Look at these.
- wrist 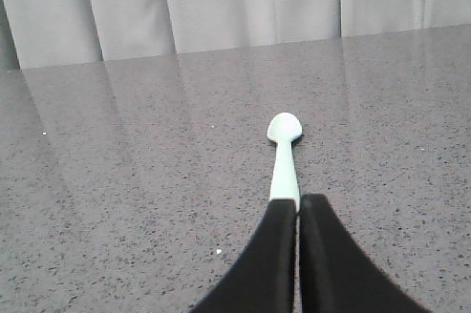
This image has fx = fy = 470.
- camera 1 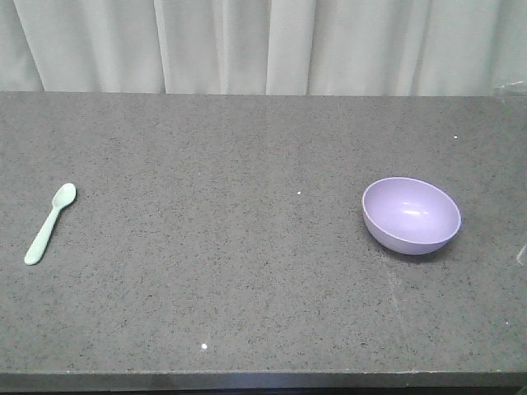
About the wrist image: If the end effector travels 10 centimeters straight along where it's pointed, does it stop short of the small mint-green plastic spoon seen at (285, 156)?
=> Yes
